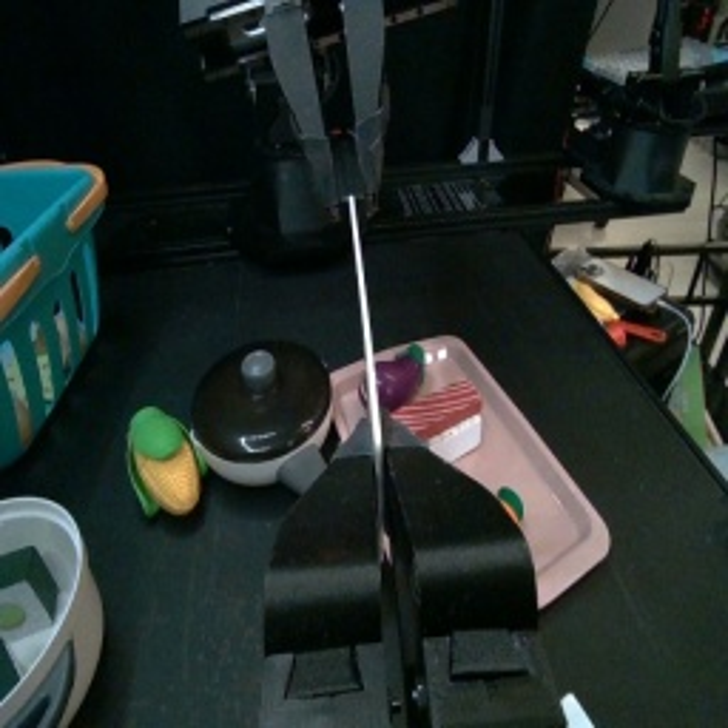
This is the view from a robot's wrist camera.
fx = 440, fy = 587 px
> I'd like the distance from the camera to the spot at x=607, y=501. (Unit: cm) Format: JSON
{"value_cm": 33.5}
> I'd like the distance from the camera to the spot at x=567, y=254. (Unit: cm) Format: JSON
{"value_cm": 93.5}
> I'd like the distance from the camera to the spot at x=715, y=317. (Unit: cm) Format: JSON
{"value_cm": 124.5}
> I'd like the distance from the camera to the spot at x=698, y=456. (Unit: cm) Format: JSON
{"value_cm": 36.2}
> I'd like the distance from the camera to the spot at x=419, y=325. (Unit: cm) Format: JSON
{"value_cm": 49.3}
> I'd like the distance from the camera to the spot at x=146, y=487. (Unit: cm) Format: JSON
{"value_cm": 33.0}
